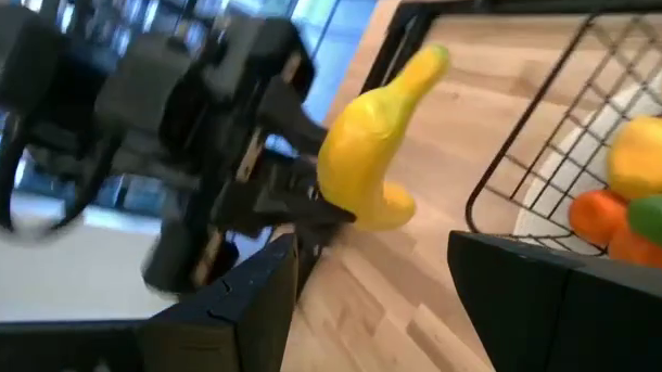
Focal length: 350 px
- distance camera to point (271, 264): 8.2 centimeters.
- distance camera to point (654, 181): 24.2 centimeters.
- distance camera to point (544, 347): 6.4 centimeters.
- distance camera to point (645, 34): 30.8 centimeters.
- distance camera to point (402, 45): 56.7 centimeters.
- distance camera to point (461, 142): 44.0 centimeters.
